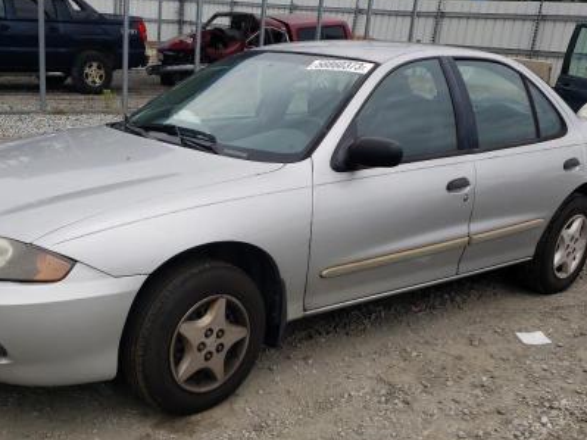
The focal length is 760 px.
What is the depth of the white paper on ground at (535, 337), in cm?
437.5
